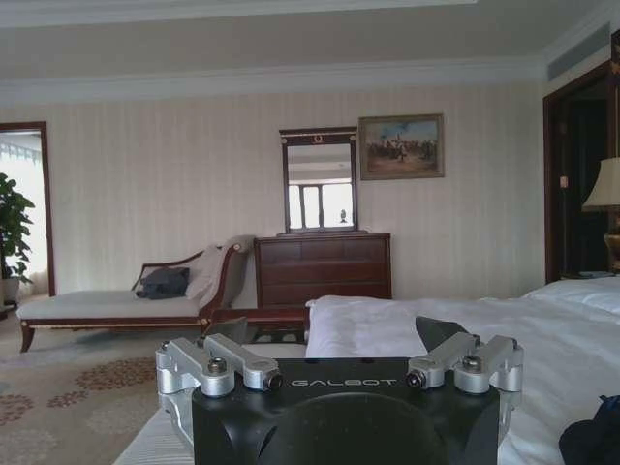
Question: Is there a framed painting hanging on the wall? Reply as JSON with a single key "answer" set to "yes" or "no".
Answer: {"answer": "yes"}

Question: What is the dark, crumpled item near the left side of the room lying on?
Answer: It is lying on the chaise longue, next to a cushion.

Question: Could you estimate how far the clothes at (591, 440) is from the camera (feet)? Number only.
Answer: 1.7

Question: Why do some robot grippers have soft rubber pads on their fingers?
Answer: The rubber adds friction and cushioning, so the gripper can hold things securely without damaging them.

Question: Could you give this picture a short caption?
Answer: A robot gripper's view of a classic-style bedroom

